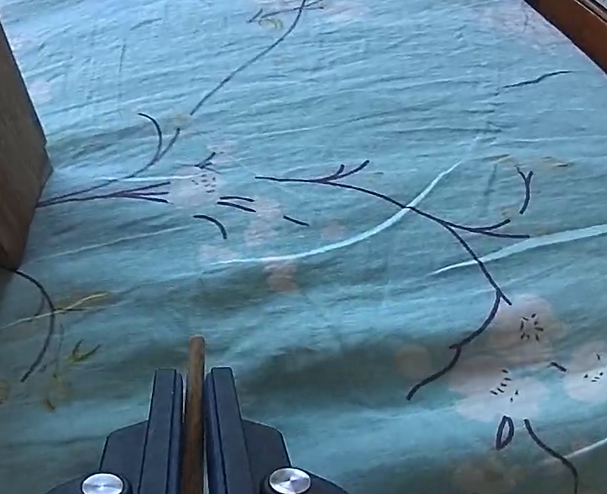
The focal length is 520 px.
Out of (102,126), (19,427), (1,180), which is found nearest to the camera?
(19,427)

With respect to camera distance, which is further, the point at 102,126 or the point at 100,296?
the point at 102,126

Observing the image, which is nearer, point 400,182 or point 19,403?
point 19,403

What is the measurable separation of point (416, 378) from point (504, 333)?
3.0 centimetres

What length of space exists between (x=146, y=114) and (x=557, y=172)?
170 mm

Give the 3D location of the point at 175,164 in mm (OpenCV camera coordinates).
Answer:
(-48, -31, 188)

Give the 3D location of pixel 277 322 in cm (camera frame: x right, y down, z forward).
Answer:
(-0.7, 2.1, 14.5)

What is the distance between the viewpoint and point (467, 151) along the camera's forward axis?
0.19m

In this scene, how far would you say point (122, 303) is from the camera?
0.490 feet

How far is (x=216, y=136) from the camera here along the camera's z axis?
197 millimetres

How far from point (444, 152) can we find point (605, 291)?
79 millimetres

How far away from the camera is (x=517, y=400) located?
0.13m

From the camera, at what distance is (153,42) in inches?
9.86

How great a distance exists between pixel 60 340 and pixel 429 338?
0.11m

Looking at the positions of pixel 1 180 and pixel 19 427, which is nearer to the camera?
pixel 19 427

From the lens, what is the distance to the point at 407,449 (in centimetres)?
12.0

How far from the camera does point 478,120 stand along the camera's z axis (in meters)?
0.20

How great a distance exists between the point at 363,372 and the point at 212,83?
0.15 m

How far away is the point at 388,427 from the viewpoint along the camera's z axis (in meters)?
0.12

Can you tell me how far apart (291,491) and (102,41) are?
0.862ft

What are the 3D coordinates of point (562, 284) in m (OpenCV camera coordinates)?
(0.084, 0.011, 0.150)

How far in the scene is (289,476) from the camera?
75 millimetres

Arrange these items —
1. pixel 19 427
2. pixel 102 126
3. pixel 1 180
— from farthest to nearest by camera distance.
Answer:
pixel 102 126 → pixel 1 180 → pixel 19 427
